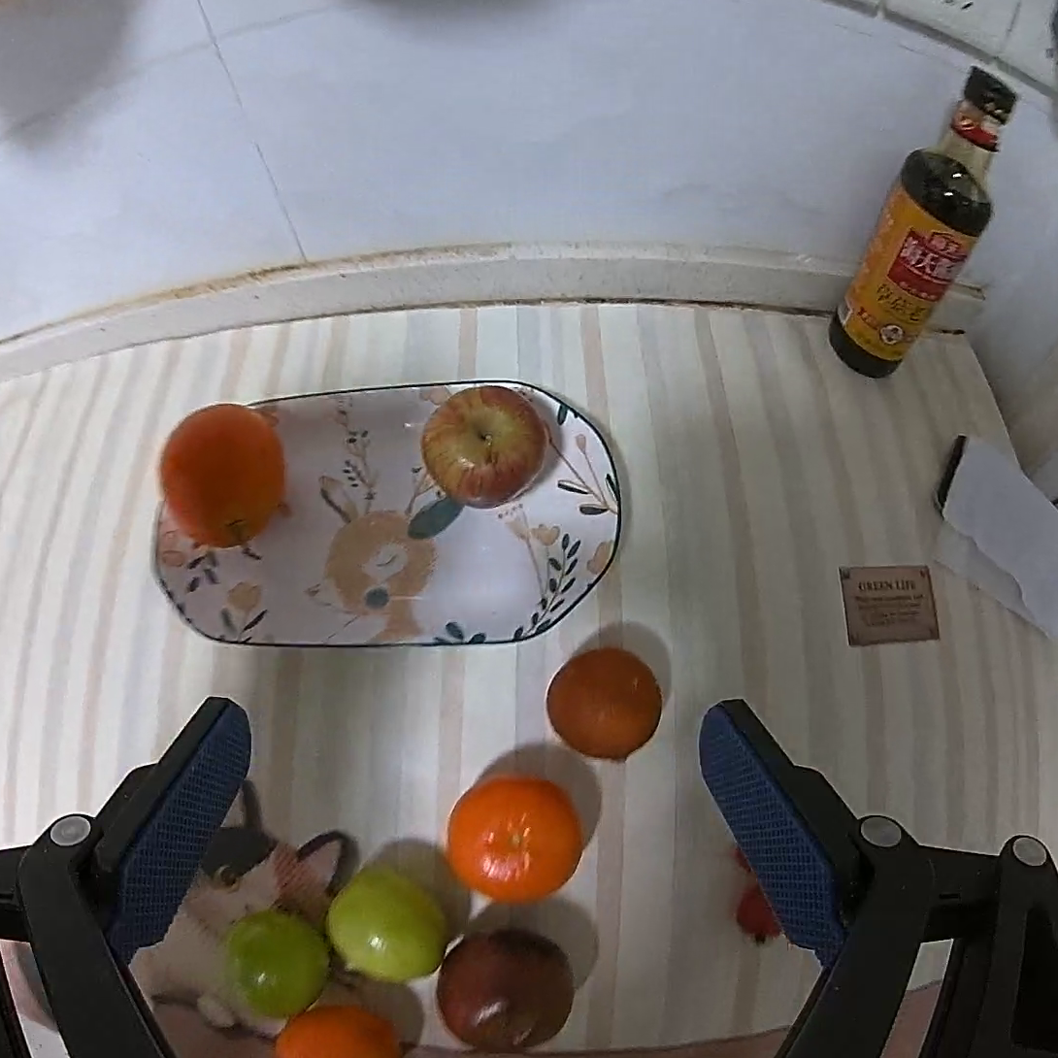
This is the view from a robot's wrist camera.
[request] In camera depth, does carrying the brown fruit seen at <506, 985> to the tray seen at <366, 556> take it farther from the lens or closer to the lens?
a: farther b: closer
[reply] a
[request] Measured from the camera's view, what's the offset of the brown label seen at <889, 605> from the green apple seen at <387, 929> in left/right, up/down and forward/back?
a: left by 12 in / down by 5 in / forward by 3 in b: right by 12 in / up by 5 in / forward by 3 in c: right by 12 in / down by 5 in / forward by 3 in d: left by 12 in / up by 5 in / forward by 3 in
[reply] b
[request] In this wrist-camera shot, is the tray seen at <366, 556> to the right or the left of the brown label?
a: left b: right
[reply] a
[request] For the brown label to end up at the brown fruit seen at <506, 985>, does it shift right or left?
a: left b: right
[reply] a
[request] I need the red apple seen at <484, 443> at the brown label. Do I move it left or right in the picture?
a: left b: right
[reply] b
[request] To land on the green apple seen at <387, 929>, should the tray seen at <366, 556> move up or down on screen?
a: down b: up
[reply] a
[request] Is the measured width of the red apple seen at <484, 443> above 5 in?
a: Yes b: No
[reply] b
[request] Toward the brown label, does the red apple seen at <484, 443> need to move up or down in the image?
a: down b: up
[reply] a
